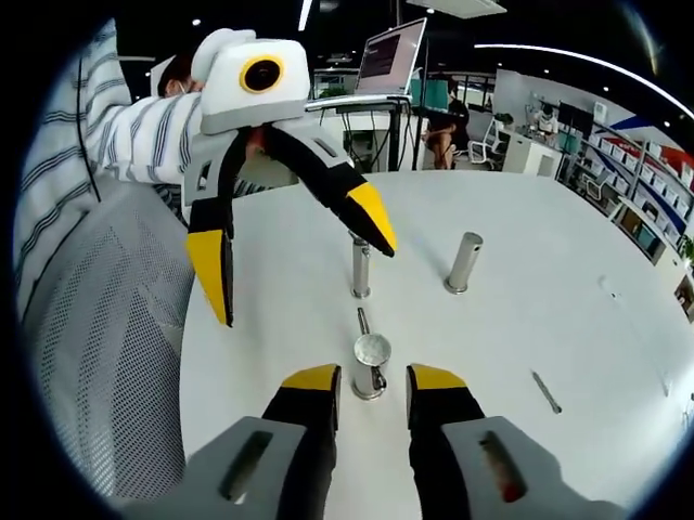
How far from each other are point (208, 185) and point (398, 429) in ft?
0.654

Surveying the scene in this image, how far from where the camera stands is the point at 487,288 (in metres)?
0.229

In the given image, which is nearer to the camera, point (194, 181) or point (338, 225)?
point (194, 181)

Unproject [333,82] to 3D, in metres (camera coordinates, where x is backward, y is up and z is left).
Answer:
(-3.704, 3.863, 0.600)

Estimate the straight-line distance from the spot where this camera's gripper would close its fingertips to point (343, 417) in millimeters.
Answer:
51

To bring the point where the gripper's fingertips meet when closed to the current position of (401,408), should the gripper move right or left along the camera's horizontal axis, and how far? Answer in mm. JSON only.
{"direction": "right", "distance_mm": 25}

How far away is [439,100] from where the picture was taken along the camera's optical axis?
128.0 centimetres

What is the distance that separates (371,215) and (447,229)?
0.216 m

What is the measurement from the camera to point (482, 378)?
0.154 meters

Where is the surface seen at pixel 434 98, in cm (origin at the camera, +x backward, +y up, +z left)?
(-129.3, 122.6, -53.0)

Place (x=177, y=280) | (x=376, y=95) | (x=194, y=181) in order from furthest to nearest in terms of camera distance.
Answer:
(x=376, y=95), (x=177, y=280), (x=194, y=181)

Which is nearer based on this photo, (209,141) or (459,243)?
(209,141)

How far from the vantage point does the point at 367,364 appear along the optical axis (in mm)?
107

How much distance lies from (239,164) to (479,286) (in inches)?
10.23

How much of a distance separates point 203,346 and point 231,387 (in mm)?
55

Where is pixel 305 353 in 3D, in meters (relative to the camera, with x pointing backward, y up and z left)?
(-0.175, -0.073, 0.046)

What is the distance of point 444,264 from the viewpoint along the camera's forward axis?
258mm

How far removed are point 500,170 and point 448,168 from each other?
159.5cm

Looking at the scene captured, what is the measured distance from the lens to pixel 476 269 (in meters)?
0.253

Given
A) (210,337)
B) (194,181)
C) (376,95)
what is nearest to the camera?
(194,181)

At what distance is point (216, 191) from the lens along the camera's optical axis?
10.7 centimetres

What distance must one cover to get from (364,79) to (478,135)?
6.447ft

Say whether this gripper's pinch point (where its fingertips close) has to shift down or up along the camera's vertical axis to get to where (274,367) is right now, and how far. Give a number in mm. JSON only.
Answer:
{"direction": "down", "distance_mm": 21}

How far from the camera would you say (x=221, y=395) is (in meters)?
0.138

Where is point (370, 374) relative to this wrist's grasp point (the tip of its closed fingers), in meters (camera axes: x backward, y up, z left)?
(0.011, 0.003, -0.001)

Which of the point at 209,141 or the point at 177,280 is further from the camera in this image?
the point at 177,280

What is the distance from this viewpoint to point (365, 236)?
14.4 cm
